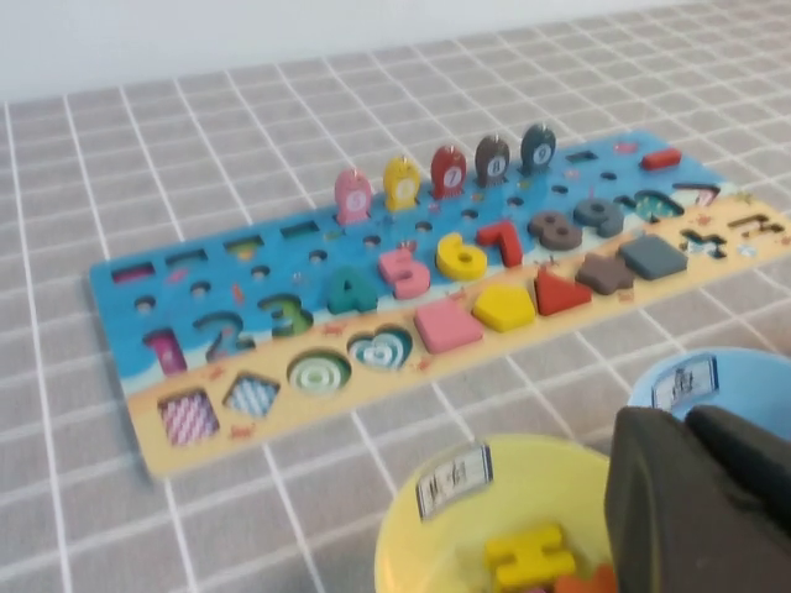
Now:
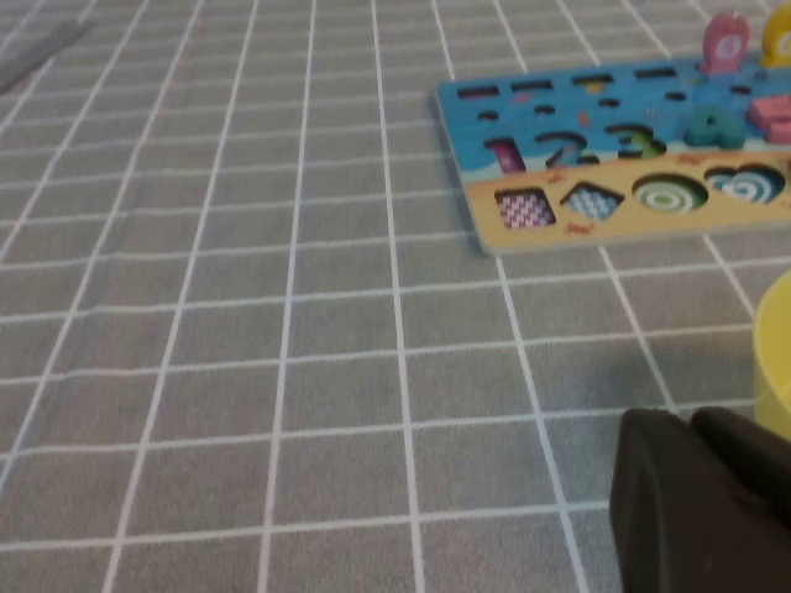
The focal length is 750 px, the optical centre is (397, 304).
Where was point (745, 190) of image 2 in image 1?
[382, 355]
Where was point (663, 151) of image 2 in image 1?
[310, 323]
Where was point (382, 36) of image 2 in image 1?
[26, 205]
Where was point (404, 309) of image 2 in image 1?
[74, 574]
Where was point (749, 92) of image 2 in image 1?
[379, 241]
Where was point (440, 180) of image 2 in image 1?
[102, 391]
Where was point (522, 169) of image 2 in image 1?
[183, 368]
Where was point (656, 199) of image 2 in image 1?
[310, 378]
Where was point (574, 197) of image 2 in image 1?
[236, 389]
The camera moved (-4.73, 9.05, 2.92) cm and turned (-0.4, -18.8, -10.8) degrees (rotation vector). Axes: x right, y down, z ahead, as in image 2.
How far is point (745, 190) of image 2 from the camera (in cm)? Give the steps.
Same point in image 1: (382, 355)
Lens distortion: small
Corrected for the turn = (382, 355) rotated by (0.4, 18.8, 10.8) degrees = (625, 372)
Parallax in y = 372 - 190 = 182 px
Pixels from centre = 372 - 304 = 68 px
Depth = (focal length * move down - pixels from centre * move ahead) / parallax = (750 * 9.05 - 68 * 2.92) / 182 = (6787.5 - 198.56) / 182 = 6588.94 / 182 = 36.2 cm
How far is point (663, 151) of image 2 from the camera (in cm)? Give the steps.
Same point in image 1: (310, 323)
Lens distortion: small
Corrected for the turn = (310, 323) rotated by (0.4, 18.8, 10.8) degrees = (556, 325)
Parallax in y = 325 - 151 = 174 px
Pixels from centre = 325 - 304 = 21 px
Depth = (focal length * move down - pixels from centre * move ahead) / parallax = (750 * 9.05 - 21 * 2.92) / 174 = (6787.5 - 61.32) / 174 = 6726.18 / 174 = 38.7 cm
